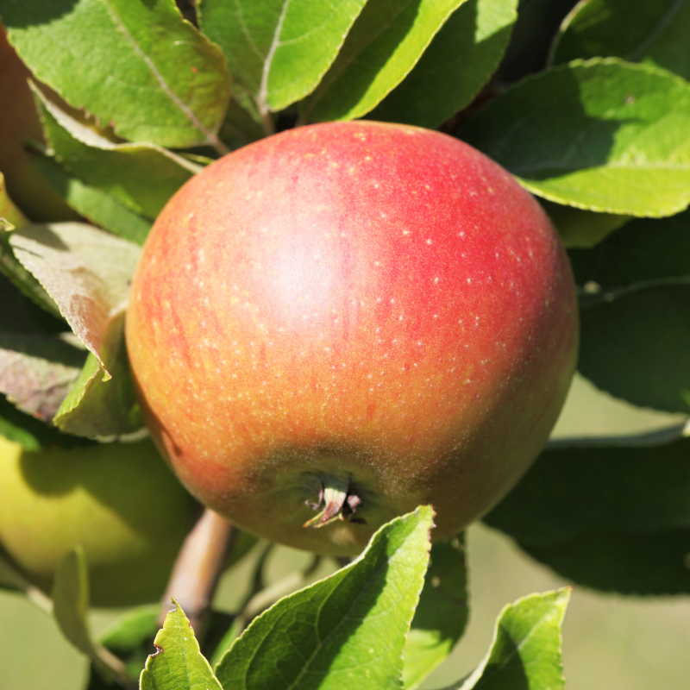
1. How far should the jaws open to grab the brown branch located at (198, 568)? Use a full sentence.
Width-wise, the brown branch located at (198, 568) comes in at 0.9 cm.
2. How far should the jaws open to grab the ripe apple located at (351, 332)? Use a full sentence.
Width-wise, the ripe apple located at (351, 332) comes in at 6.9 cm.
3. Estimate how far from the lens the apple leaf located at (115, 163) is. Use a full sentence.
The range from the camera to the apple leaf located at (115, 163) is 21.7 cm.
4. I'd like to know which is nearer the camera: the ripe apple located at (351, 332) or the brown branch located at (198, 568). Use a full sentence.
Looking at the ripe apple located at (351, 332) and the brown branch located at (198, 568), the camera sits closer to the ripe apple.
